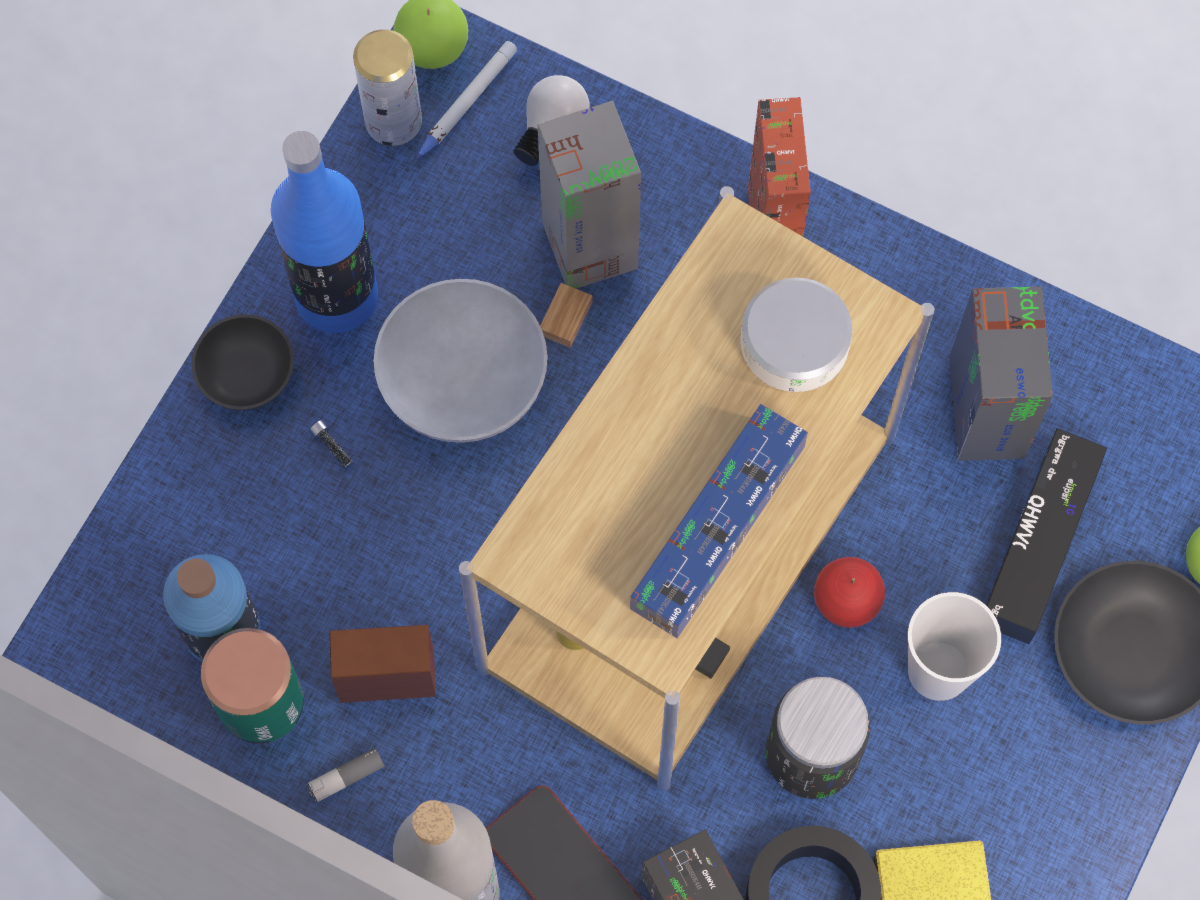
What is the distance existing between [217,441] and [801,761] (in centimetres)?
60.7

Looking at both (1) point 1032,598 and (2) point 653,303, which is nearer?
(2) point 653,303

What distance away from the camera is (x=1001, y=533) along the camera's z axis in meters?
2.324

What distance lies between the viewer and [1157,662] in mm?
2281

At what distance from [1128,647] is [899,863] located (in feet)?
0.932

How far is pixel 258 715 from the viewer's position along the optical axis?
7.117 feet

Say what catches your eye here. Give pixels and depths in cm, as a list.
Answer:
- bolt (330,443): 234.0 cm
- bottle (448,850): 197.7 cm

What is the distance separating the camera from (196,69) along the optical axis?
3.353 metres

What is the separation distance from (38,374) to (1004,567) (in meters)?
1.411

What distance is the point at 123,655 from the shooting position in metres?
2.287

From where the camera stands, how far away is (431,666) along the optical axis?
7.293 ft

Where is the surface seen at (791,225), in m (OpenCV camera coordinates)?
(0.167, -0.196, 2.300)

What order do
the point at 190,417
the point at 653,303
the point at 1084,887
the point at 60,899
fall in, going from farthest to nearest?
the point at 60,899
the point at 190,417
the point at 1084,887
the point at 653,303

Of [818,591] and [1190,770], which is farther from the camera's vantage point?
[1190,770]

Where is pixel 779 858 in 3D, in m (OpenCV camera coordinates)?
(0.148, 0.338, 2.179)

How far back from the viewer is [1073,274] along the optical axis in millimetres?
3257

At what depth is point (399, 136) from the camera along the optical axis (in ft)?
7.976

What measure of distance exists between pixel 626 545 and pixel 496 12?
4.987ft
